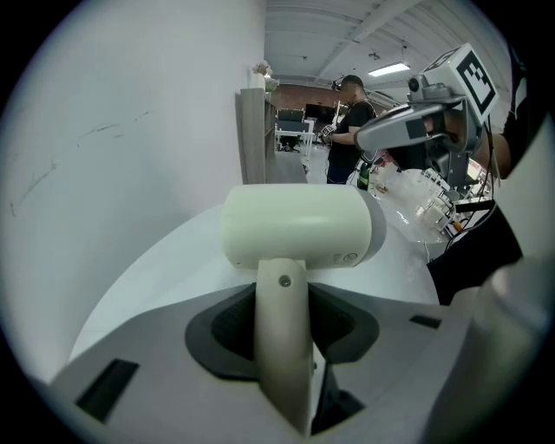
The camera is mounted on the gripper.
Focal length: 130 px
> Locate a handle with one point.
(x=283, y=337)
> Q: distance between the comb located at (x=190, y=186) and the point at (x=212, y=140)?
not in frame
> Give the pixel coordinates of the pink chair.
pink chair not visible
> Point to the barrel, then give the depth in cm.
(x=299, y=227), 8.3cm
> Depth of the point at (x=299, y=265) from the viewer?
8.5cm
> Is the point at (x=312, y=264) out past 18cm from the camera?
no
